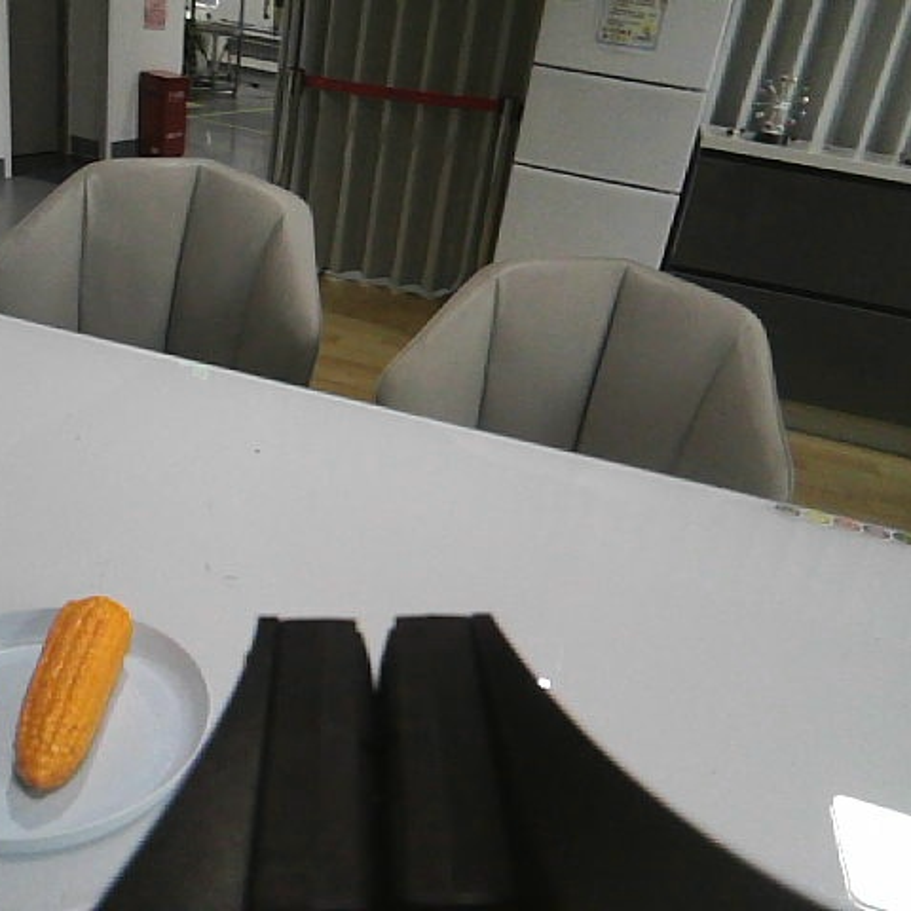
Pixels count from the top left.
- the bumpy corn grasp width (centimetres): 4.2
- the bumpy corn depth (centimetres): 51.6
